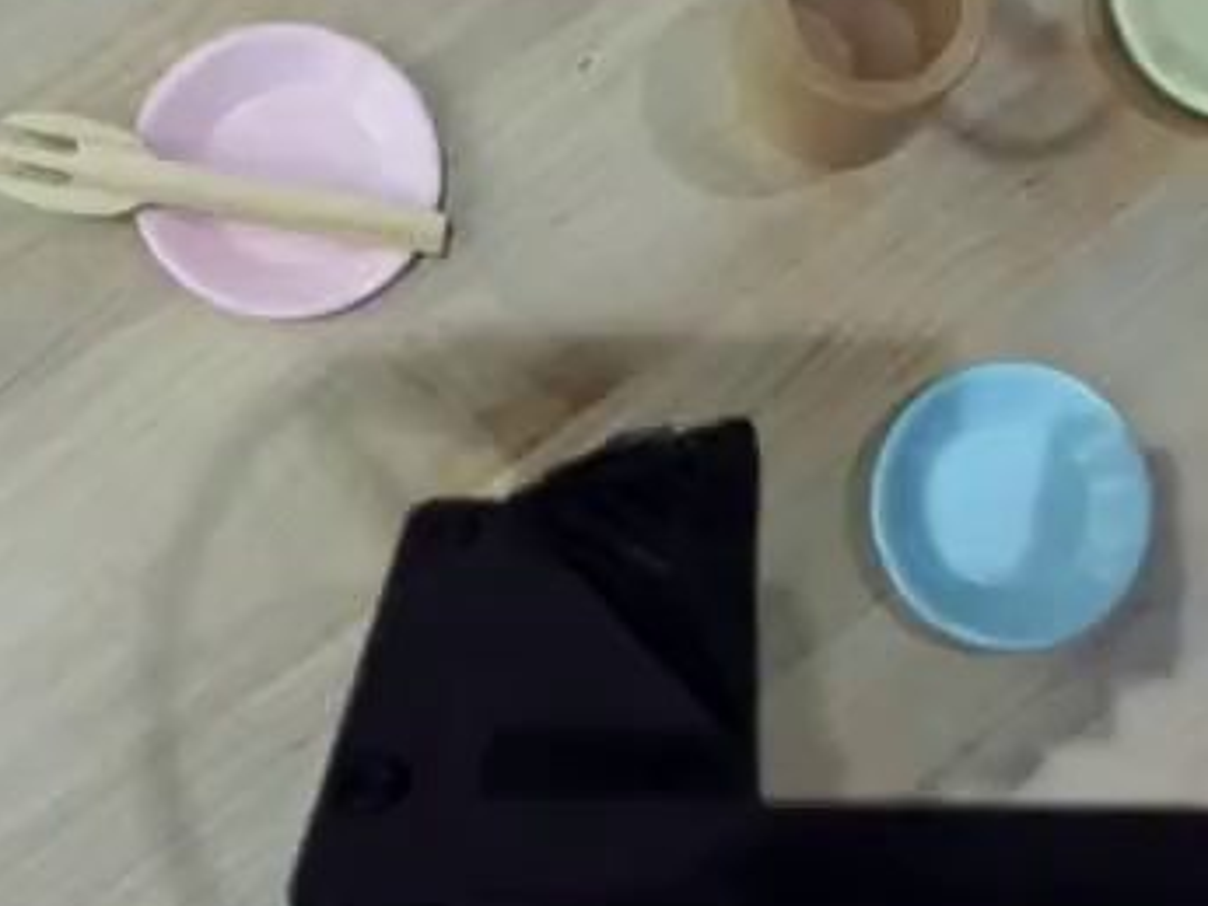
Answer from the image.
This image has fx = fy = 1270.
Prompt: Quick check: width of the small round light blue plate seen at <1013, 505>?
Options: 150 millimetres | 80 millimetres
Response: 80 millimetres

Prompt: Now find how far the small round light blue plate seen at <1013, 505> is from the small pale wooden fork seen at <208, 194>.
Options: 145 millimetres | 230 millimetres | 91 millimetres
Response: 230 millimetres

Prompt: Measure how far the small brown cylindrical container seen at <873, 12> and the small round pale pink plate seen at <288, 166> are from each other.
Options: 283 millimetres | 166 millimetres | 482 millimetres | 822 millimetres
Response: 166 millimetres

